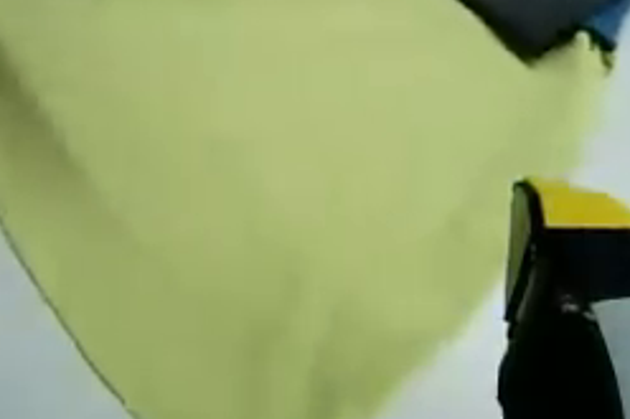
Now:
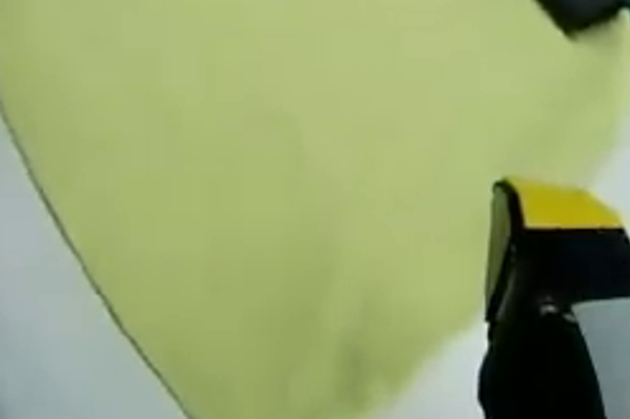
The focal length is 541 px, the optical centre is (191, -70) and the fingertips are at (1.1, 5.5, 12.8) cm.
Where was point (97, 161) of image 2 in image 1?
[63, 207]
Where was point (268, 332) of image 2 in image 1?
[237, 365]
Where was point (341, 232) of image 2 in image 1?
[305, 266]
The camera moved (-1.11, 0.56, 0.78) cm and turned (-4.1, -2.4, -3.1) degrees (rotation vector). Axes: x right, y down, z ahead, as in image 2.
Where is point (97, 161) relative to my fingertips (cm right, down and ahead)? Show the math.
Match in image 1: (63, 207)
Lens distortion: too large to triangulate
Estimated depth ≈ 18.0 cm
Right of the camera ≈ -3.4 cm
Down from the camera ≈ 8.3 cm
Offset = (right, down, depth) - fingertips = (-3.4, 8.3, 18.0) - (1.1, 5.5, 12.8) = (-4.5, 2.8, 5.2) cm
Between the fingers? no
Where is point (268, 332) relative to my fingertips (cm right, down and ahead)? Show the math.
Match in image 1: (237, 365)
Lens distortion: too large to triangulate
Estimated depth ≈ 13.1 cm
Right of the camera ≈ 2.3 cm
Down from the camera ≈ 12.3 cm
Offset = (right, down, depth) - fingertips = (2.3, 12.3, 13.1) - (1.1, 5.5, 12.8) = (1.2, 6.8, 0.3) cm
Between the fingers? no
